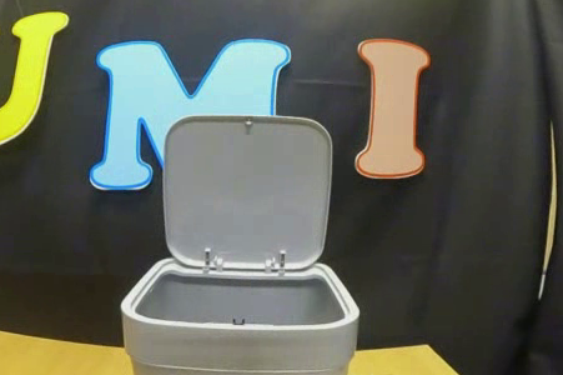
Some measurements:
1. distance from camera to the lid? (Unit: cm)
42.4 cm
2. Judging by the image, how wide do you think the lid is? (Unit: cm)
18.4 cm
